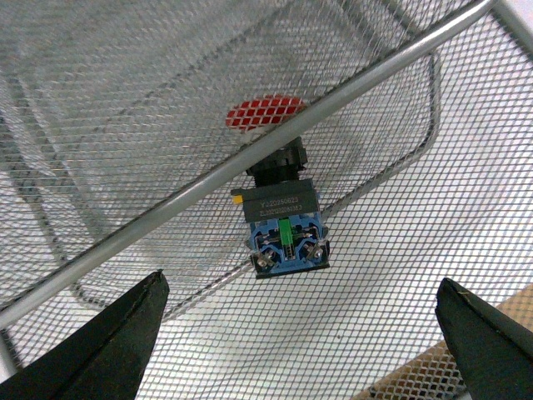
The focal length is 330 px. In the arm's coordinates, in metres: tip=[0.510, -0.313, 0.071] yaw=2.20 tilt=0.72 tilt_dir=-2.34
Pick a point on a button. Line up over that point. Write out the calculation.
Button: pixel (280, 208)
Going straight down, the gripper lands at: (299, 272)
Error right in the picture ≈ -0.009 m
Error up in the picture ≈ 0.027 m
Picture right, in the arm's axes = (cos(yaw), sin(yaw)) = (cos(2.20), sin(2.20)) = (-0.589, 0.808)
Picture up, in the arm's axes = (-sin(yaw), cos(yaw)) = (-0.808, -0.589)
Move = error right × picture right + error up × picture up = -0.009 × (-0.589, 0.808) + 0.027 × (-0.808, -0.589) = (-0.017, -0.023) m
Goal = tip + move = (0.510, -0.313) + (-0.017, -0.023) = (0.493, -0.336) m
Distance to move = √((-0.017)² + (-0.023)²) = 0.029 m
Lined up before moving (within 0.02 m)? 0.029 ≥ 0.02, so no
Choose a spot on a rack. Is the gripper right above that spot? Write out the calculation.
Rack: pixel (250, 161)
Going straight down, the gripper lands at: (299, 272)
Error right in the picture ≈ -0.016 m
Error up in the picture ≈ 0.038 m
Picture right, in the arm's axes = (cos(yaw), sin(yaw)) = (cos(2.20), sin(2.20)) = (-0.589, 0.808)
Picture up, in the arm's axes = (-sin(yaw), cos(yaw)) = (-0.808, -0.589)
Move = error right × picture right + error up × picture up = -0.016 × (-0.589, 0.808) + 0.038 × (-0.808, -0.589) = (-0.021, -0.035) m
Goal = tip + move = (0.510, -0.313) + (-0.021, -0.035) = (0.489, -0.348) m
Distance to move = √((-0.021)² + (-0.035)²) = 0.041 m
Lined up (within 0.02 m)? 0.041 ≥ 0.02, so no
